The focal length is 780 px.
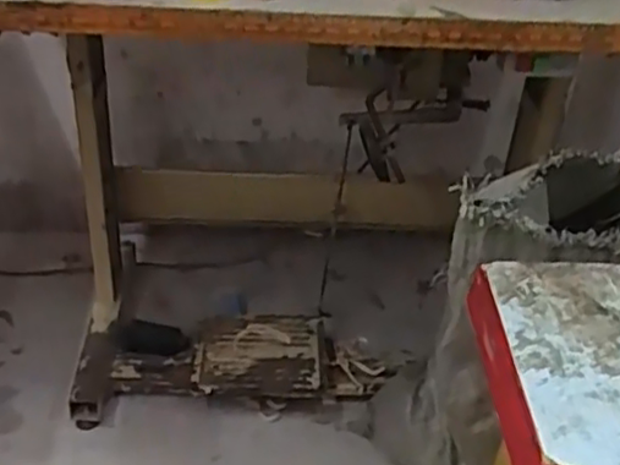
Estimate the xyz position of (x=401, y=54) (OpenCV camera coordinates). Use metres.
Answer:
(0.119, -0.230, 1.012)

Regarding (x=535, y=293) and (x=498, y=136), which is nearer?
(x=535, y=293)

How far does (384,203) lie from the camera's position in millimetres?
1543

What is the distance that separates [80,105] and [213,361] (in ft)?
1.610

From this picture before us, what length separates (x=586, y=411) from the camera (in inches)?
17.71

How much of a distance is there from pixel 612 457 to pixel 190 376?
1.033 meters

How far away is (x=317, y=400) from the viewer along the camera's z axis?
4.509ft

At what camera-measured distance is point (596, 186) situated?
0.951 m

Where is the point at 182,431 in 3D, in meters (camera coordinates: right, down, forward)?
(-0.215, 0.337, 1.318)

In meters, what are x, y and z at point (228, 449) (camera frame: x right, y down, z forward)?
(-0.136, 0.362, 1.296)

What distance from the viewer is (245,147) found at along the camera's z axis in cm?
166.7

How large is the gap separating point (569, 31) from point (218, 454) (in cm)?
84.1

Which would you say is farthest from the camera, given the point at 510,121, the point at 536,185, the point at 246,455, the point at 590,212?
the point at 510,121

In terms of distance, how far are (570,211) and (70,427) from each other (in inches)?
34.59

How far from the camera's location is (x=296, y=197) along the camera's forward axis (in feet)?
4.793

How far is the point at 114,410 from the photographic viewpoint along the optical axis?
1.334 meters

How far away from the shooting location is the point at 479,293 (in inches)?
21.40

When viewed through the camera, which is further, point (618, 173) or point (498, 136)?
point (498, 136)

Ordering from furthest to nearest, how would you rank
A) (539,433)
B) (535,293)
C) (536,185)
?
(536,185) → (535,293) → (539,433)

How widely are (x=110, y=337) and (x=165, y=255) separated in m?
0.307

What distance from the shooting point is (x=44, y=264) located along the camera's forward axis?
161.0 cm

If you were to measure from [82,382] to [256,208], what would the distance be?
17.42 inches

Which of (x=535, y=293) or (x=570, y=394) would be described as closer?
(x=570, y=394)
